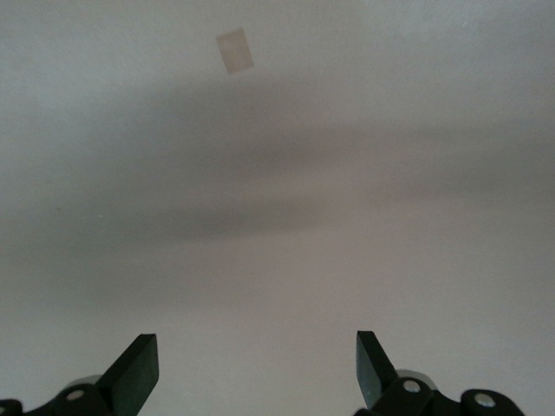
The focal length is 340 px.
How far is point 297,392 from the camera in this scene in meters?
0.44

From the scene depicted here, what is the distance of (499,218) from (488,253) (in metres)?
0.04

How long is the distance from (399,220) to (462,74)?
0.13m

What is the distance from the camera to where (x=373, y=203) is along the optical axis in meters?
0.32

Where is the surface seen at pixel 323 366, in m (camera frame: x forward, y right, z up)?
(0.416, 0.053, -0.192)

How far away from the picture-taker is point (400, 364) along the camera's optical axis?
0.40 meters

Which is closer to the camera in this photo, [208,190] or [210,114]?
[210,114]

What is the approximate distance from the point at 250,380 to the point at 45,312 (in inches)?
10.96

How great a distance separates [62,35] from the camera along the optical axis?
0.28m

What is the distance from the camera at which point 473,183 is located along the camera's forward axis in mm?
297

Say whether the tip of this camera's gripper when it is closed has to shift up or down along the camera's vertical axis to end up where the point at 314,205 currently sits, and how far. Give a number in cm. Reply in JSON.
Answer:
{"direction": "up", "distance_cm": 6.8}

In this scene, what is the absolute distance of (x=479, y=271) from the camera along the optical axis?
335 mm

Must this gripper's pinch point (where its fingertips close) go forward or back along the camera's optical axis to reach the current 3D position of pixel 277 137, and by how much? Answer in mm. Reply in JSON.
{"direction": "forward", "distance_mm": 133}

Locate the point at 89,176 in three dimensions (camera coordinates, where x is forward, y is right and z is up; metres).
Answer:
(0.335, -0.191, 0.036)

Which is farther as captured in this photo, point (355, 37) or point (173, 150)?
point (173, 150)

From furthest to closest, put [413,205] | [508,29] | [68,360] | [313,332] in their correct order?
[68,360]
[313,332]
[413,205]
[508,29]

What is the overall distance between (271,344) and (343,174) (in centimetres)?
23.2

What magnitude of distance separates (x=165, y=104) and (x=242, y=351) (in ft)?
0.99

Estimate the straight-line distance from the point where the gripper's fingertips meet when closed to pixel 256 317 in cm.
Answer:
23.7

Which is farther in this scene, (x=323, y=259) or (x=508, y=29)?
(x=323, y=259)

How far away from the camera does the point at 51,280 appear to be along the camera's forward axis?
40.2cm

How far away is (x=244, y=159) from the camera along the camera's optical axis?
0.31 metres

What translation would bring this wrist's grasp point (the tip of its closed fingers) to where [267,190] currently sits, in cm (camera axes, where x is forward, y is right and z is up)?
(15.6, -0.2, 8.3)

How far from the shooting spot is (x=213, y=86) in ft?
0.93

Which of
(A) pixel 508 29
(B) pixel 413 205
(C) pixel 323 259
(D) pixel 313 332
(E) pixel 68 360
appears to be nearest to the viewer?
(A) pixel 508 29

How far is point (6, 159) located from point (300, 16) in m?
0.32

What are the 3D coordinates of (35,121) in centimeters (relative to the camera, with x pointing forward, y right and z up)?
(31.5, -23.1, 8.5)
